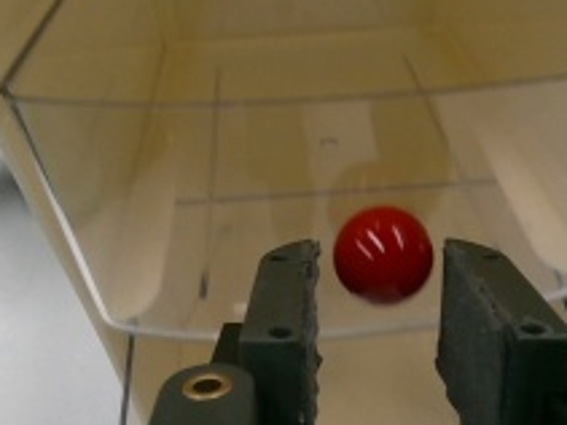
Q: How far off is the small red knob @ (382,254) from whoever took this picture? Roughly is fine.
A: 10 centimeters.
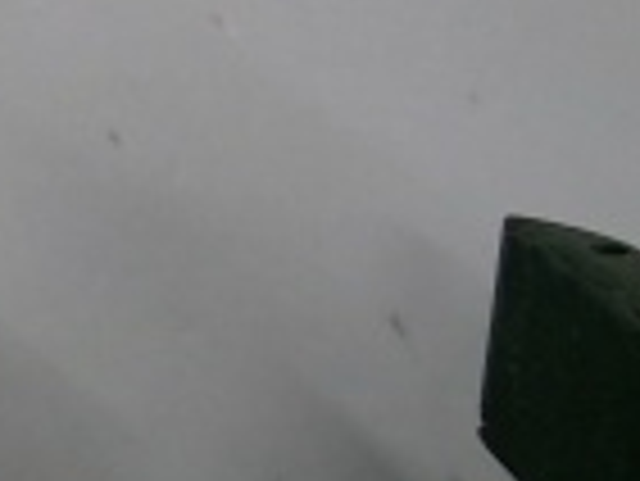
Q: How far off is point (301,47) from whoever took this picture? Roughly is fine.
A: 15 centimeters.
